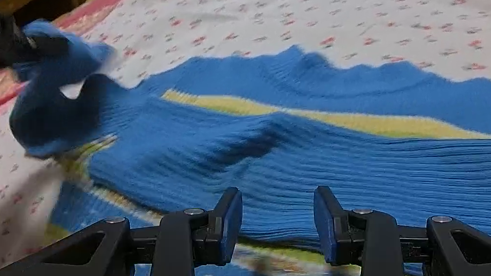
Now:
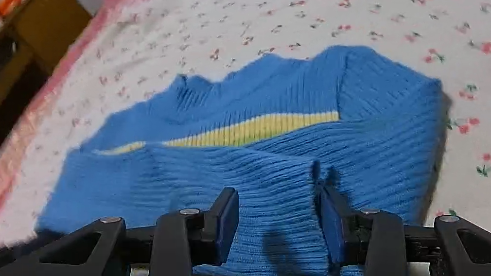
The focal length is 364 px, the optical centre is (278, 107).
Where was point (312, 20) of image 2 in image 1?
[442, 48]
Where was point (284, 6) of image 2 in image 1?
[407, 24]
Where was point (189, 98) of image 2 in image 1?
[314, 73]
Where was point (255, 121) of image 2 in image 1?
[410, 120]
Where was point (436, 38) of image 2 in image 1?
out of view
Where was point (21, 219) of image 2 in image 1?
hidden
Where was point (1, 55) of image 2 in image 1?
out of view
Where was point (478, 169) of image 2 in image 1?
out of view
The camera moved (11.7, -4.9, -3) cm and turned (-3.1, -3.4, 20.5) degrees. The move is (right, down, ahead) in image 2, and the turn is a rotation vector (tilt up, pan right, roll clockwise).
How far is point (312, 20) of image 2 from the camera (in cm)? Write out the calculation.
Same point in image 1: (442, 48)
Lens distortion: too large to triangulate
Depth ≈ 35.4 cm
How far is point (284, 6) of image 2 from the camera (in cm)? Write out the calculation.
Same point in image 1: (407, 24)
Lens distortion: too large to triangulate
Depth ≈ 40.5 cm
